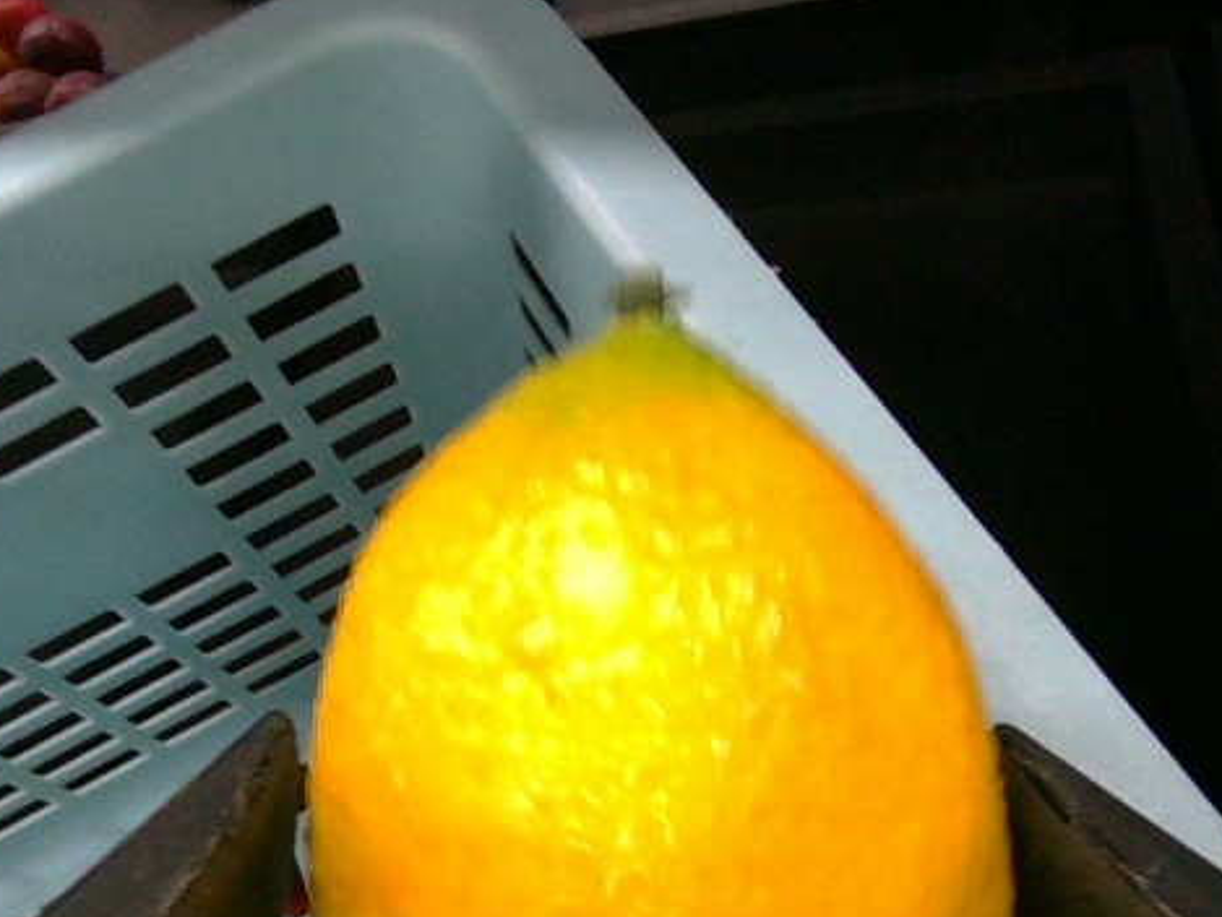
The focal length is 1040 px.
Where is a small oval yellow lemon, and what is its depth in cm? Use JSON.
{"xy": [657, 795], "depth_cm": 6.9}
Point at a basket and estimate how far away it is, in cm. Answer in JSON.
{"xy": [79, 407], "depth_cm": 21.8}
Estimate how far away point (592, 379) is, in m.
0.081
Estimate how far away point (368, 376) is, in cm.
24.6
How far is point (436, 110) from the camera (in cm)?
18.4
